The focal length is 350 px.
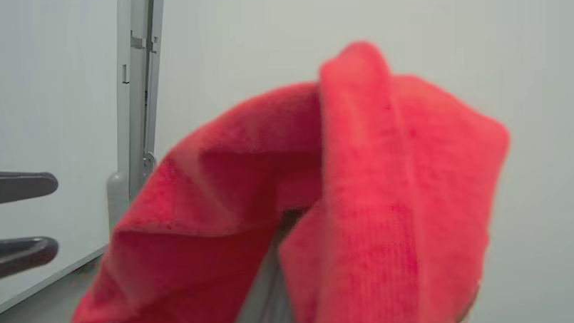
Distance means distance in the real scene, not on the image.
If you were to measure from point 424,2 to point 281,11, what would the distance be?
239 millimetres

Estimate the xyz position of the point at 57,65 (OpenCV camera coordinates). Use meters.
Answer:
(-0.355, -0.148, 0.552)

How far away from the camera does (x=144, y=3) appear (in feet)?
2.203

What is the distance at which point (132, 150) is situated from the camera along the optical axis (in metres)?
0.818

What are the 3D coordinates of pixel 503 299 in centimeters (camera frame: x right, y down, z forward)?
(37.4, 24.0, 58.6)

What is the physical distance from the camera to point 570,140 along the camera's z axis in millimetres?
470

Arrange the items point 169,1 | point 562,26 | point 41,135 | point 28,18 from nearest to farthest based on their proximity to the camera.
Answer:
point 562,26 < point 28,18 < point 41,135 < point 169,1

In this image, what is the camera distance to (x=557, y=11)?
1.384 ft

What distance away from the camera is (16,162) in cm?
55.5

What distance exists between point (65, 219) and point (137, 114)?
0.251 meters

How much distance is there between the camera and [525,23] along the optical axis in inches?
17.49

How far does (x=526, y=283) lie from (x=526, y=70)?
352 mm

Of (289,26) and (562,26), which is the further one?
(289,26)

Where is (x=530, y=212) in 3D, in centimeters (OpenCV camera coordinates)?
(38.3, 8.1, 52.5)

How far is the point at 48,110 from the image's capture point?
56.8 cm

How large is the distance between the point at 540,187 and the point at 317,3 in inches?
18.02

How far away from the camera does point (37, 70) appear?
20.88 inches

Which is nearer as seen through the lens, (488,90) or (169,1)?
(488,90)

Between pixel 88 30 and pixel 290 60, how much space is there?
1.093 ft

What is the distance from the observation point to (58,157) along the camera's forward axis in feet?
2.021

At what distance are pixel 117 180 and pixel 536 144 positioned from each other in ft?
2.476

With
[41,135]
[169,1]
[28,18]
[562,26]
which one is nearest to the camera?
[562,26]

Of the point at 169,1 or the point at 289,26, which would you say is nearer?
the point at 289,26
